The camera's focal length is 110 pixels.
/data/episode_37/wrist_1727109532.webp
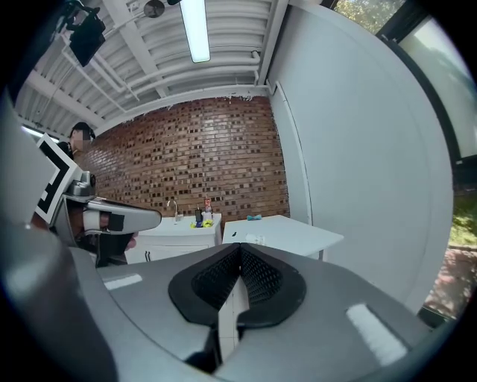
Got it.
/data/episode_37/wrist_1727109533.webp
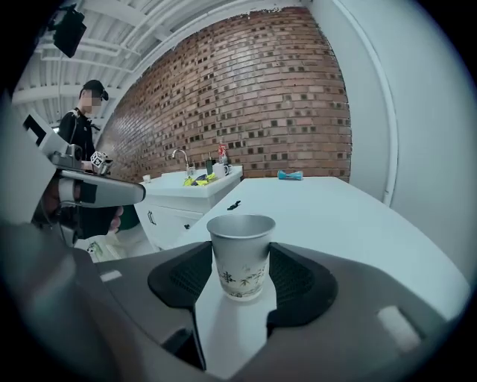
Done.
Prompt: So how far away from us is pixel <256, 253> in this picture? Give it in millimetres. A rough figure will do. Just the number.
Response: 83

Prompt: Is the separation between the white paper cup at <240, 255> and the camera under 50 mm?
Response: No

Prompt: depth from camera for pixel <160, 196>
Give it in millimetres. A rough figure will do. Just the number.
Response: 612

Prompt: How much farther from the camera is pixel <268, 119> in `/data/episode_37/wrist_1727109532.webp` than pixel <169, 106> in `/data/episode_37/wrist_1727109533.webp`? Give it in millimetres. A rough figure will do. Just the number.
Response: 475

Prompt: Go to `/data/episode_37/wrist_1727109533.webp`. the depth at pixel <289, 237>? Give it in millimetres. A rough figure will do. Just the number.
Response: 204

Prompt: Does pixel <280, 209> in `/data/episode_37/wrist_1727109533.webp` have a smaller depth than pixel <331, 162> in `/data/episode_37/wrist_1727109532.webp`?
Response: Yes

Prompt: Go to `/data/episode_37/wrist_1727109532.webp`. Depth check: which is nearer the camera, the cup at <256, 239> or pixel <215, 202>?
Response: cup at <256, 239>

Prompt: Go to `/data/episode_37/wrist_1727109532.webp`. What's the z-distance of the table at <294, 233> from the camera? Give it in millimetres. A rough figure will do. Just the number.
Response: 611

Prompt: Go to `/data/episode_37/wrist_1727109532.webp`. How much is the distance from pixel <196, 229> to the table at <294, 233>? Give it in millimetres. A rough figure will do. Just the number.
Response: 664

